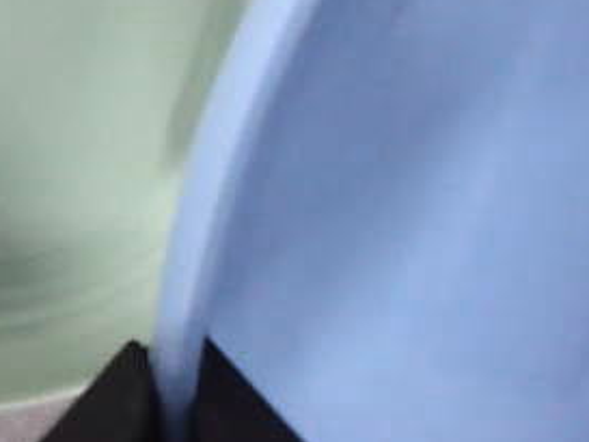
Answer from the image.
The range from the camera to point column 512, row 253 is 175mm.
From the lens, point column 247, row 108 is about 105mm away.
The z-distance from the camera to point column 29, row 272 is 264mm.
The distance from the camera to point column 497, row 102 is 159mm.
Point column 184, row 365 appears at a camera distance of 105mm.
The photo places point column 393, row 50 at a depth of 139mm.
